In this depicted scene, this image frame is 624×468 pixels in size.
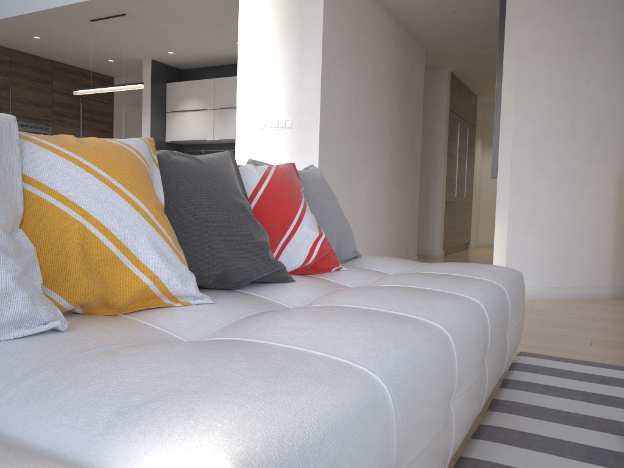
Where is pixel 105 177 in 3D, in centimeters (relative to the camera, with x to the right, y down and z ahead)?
(-44, -12, 116)

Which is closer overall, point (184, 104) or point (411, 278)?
point (411, 278)

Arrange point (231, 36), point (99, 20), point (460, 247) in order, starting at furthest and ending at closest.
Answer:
point (460, 247) → point (231, 36) → point (99, 20)

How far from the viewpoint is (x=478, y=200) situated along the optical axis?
9.33 metres

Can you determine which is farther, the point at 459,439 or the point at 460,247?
the point at 460,247

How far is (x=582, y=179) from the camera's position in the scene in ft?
13.5

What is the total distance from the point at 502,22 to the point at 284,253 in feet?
10.6

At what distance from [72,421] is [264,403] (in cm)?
22

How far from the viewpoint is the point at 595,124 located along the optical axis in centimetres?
412

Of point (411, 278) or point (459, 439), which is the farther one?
point (411, 278)

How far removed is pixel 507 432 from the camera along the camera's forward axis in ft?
5.27

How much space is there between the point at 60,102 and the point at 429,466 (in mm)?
7750

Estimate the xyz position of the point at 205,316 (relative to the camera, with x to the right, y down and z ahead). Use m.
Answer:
(-0.23, 0.18, 1.16)

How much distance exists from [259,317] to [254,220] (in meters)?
0.47

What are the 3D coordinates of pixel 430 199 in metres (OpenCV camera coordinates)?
(1.59, -0.46, 7.24)

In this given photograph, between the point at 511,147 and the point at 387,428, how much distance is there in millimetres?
3497

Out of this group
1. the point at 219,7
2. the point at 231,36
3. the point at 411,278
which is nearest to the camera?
the point at 411,278

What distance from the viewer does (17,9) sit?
5528mm

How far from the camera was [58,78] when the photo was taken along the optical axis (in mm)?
7405

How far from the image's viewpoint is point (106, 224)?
111 centimetres

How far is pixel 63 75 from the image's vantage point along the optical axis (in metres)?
7.47

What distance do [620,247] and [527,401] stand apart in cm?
297

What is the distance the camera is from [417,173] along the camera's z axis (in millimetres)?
6125
